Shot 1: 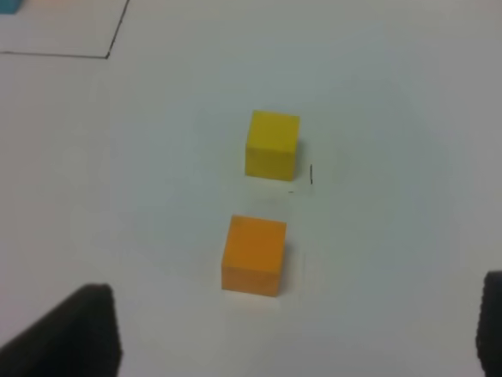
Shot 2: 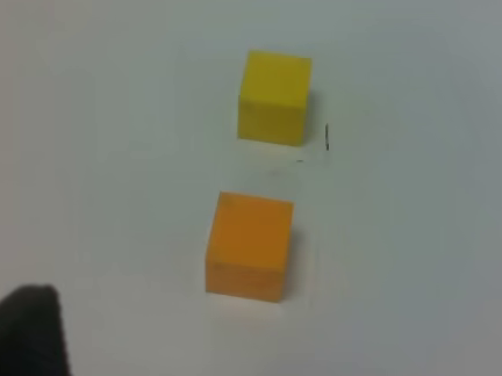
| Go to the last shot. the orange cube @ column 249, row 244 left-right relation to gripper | Left. |
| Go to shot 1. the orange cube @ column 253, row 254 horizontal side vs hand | Left. |
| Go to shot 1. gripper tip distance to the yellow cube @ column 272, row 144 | 309mm. |
